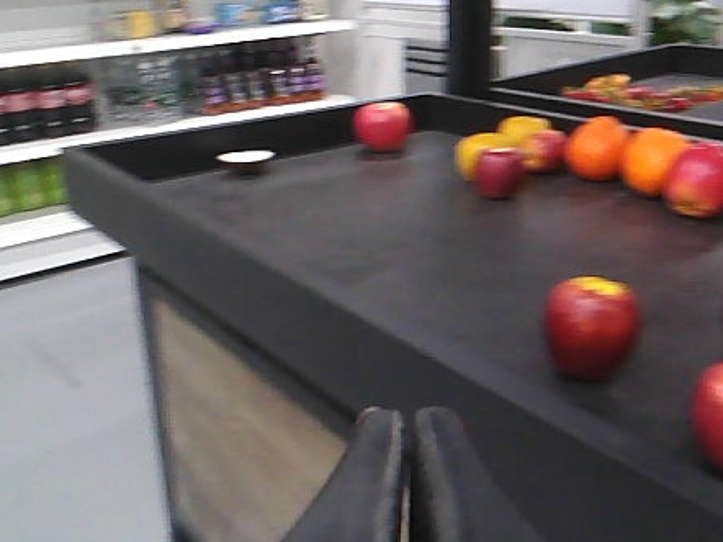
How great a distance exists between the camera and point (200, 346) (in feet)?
3.865

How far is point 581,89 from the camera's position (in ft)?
5.974

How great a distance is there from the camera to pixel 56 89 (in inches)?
118.05

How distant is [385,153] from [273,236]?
459 mm

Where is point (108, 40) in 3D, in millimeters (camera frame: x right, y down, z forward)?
(-968, -886, 3186)

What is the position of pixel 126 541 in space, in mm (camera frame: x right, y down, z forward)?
(-450, 521, 1601)

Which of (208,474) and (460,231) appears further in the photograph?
(208,474)

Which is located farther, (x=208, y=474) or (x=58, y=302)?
(x=58, y=302)

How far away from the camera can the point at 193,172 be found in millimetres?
1362

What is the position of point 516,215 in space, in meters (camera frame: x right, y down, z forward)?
(0.211, -0.076, 1.099)

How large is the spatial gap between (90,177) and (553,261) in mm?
652

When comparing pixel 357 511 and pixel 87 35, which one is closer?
pixel 357 511

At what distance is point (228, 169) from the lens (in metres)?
1.383

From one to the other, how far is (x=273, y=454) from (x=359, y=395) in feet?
1.275

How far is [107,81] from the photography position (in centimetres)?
324.3

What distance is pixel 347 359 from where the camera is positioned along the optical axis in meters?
0.695

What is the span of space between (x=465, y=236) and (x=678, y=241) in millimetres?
261

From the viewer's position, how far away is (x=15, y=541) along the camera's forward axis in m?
1.623

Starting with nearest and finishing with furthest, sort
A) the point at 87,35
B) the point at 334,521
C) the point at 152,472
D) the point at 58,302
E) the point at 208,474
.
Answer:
the point at 334,521 → the point at 208,474 → the point at 152,472 → the point at 58,302 → the point at 87,35

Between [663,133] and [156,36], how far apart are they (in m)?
2.460

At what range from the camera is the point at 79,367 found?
2290 millimetres

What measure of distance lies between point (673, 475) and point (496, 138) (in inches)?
33.97

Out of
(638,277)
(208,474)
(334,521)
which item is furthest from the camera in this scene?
(208,474)
